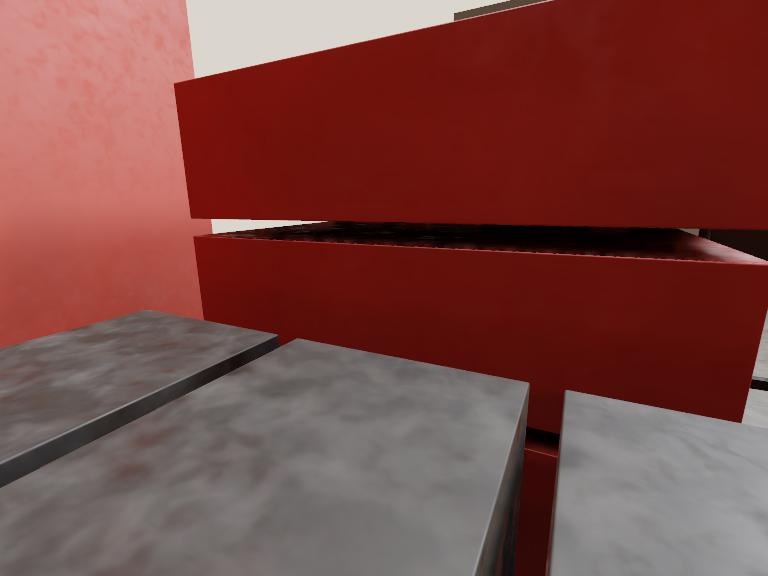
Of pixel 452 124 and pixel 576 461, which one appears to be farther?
pixel 452 124

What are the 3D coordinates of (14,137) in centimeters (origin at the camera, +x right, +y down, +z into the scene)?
(-69.1, -28.1, 71.4)

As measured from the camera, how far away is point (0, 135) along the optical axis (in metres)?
0.697

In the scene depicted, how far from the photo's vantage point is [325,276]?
57.1 cm

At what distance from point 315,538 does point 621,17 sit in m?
0.484

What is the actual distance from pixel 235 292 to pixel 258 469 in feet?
1.524

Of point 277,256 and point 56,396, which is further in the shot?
point 277,256

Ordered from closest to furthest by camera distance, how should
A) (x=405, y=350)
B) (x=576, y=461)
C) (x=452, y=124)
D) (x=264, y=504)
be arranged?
(x=264, y=504) → (x=576, y=461) → (x=452, y=124) → (x=405, y=350)

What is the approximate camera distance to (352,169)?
1.681ft

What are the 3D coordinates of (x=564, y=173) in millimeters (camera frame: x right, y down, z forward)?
(190, -120, 401)

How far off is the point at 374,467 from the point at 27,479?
222 mm

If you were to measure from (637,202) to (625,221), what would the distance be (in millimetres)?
20

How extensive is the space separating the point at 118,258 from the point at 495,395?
92.6cm

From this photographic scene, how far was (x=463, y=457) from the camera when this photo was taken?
26.0cm

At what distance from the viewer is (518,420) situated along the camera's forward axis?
0.303m

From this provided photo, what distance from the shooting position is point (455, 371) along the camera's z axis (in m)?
0.388

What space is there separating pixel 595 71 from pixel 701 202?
16.0cm

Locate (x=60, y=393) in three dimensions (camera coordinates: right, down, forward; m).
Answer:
(-0.300, 0.098, 0.354)

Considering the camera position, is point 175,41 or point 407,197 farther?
point 175,41

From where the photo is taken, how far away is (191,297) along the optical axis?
1.077m

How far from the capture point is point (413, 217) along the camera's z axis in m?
0.488

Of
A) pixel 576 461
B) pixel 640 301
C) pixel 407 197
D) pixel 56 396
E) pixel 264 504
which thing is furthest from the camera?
pixel 407 197

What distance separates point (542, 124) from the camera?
40.1 cm
